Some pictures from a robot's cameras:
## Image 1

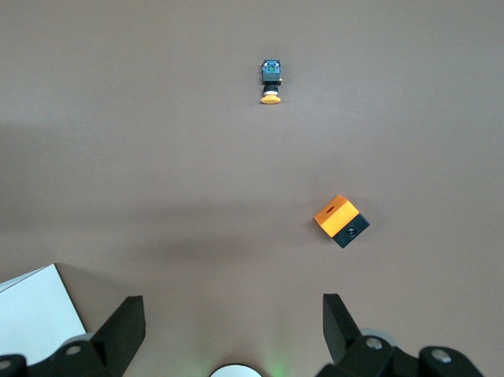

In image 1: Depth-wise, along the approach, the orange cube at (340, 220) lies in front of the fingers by 16.0 inches.
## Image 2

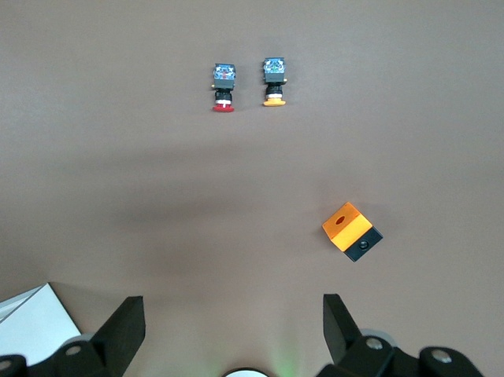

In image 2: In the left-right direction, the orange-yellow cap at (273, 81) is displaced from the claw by 1.9 inches to the right.
